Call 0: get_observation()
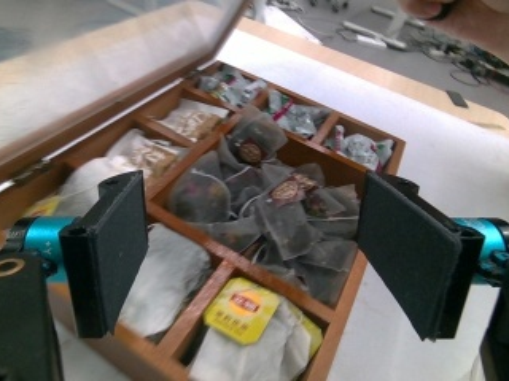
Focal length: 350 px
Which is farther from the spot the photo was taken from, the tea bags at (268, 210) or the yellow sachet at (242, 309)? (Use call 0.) the tea bags
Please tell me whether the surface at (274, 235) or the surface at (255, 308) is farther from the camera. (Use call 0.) the surface at (274, 235)
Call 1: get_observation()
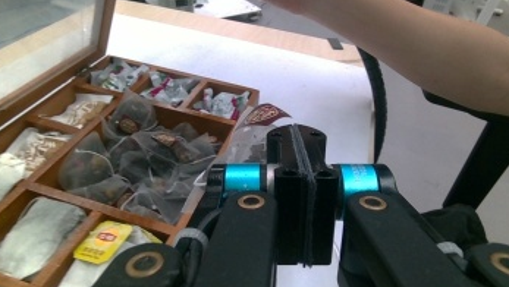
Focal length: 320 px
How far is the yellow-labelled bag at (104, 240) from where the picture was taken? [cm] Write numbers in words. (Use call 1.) twenty-one centimetres
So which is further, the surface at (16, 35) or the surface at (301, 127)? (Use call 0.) the surface at (301, 127)
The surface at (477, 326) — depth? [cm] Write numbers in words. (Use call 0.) twenty-five centimetres
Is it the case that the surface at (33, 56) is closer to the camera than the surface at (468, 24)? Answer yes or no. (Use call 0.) yes
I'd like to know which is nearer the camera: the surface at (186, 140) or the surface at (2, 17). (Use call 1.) the surface at (2, 17)
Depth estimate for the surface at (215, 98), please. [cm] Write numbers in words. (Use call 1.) thirty-six centimetres
